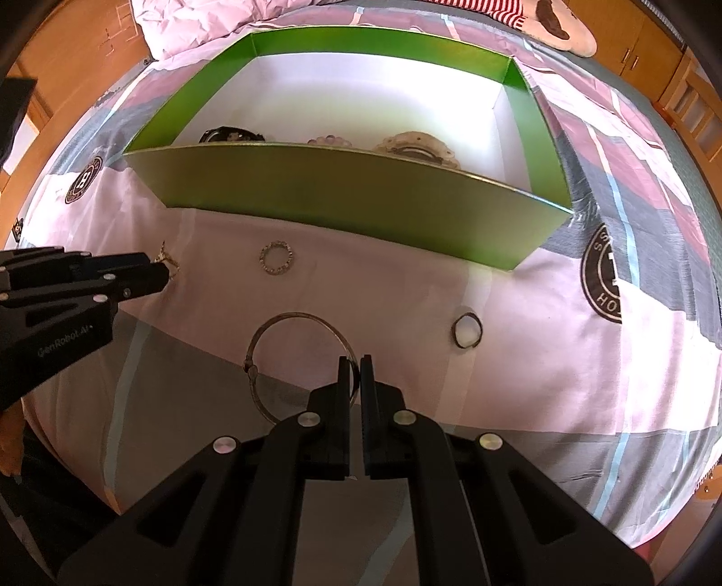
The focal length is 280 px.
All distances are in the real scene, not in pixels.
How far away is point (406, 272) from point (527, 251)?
0.076 meters

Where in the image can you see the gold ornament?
(164, 258)

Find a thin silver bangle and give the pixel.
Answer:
(293,318)

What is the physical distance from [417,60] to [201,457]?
0.327 metres

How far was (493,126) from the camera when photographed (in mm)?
215

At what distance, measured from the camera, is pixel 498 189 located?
10.4cm

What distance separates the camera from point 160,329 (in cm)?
15.6

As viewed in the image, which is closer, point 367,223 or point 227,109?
point 367,223

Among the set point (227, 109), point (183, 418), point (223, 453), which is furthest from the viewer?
point (227, 109)

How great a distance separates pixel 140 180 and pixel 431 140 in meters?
0.270

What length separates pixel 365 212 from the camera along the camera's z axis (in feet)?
0.487

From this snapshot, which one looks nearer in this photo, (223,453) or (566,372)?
(223,453)

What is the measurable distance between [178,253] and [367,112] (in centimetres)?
20.2

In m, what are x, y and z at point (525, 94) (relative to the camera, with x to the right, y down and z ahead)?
(0.132, -0.156, 0.144)

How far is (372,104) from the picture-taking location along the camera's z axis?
0.731ft

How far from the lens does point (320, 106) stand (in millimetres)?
223

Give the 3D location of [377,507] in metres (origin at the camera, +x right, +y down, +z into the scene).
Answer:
(0.012, 0.119, 0.122)

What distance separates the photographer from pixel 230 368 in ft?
0.488

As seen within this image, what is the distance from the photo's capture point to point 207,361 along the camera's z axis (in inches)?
5.90
